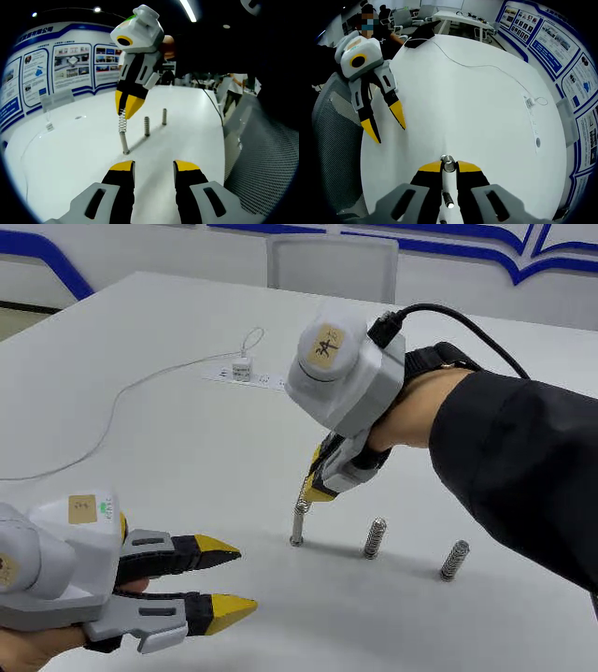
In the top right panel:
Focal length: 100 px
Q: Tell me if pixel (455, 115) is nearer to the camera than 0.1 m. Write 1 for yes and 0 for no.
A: 0
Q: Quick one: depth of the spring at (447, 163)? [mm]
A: About 117 mm
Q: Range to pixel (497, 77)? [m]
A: About 0.365 m
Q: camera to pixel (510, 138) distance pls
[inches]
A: About 10.0 in
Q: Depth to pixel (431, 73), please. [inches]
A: About 12.1 in
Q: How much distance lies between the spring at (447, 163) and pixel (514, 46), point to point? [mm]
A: About 3324 mm
